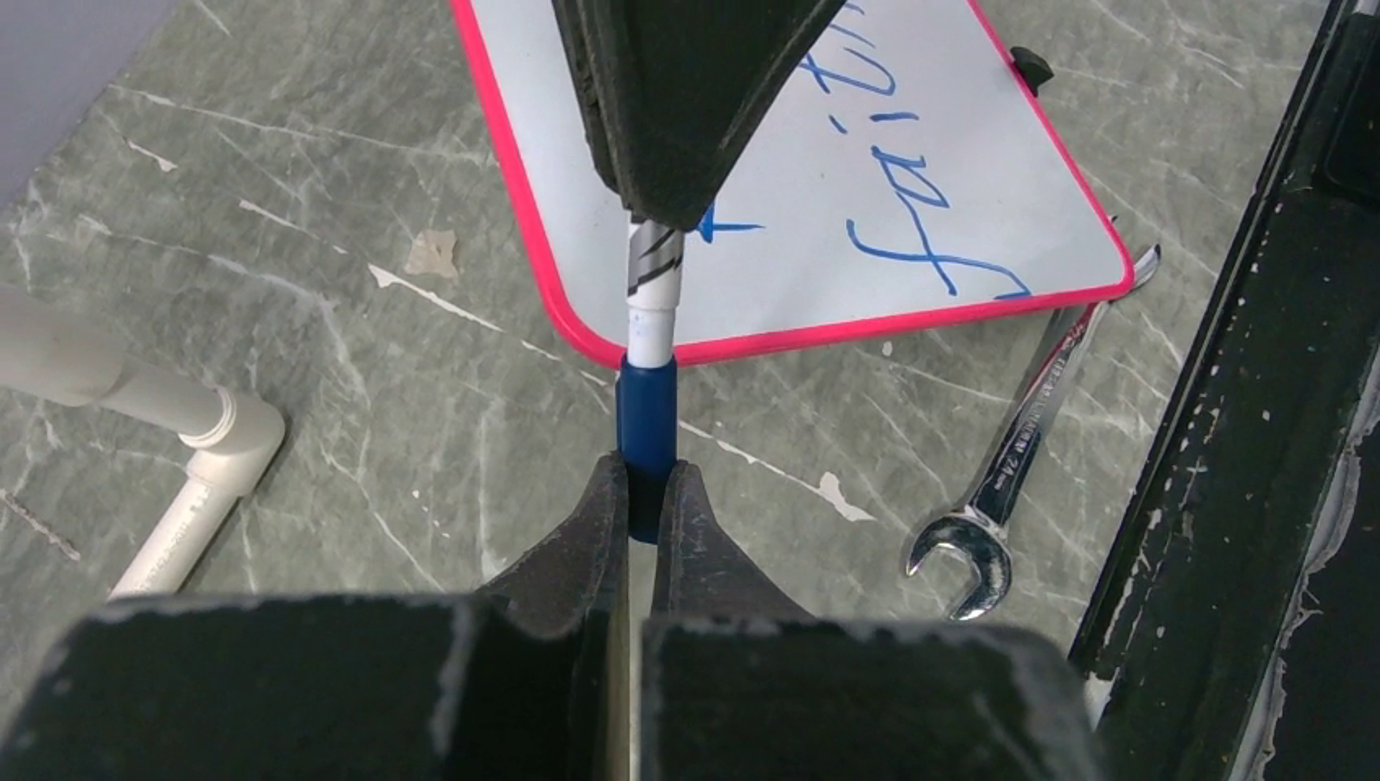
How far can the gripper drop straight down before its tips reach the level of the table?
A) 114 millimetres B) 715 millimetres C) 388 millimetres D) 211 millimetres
D
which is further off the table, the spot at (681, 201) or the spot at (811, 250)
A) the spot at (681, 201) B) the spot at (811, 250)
A
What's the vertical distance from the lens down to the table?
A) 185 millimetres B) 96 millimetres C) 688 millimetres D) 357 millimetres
D
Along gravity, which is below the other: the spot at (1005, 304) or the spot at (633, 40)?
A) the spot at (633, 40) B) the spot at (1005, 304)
B
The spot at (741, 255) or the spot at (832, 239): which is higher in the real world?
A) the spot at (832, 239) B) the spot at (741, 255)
B
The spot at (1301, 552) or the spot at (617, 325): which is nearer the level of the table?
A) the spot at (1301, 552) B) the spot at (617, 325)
A
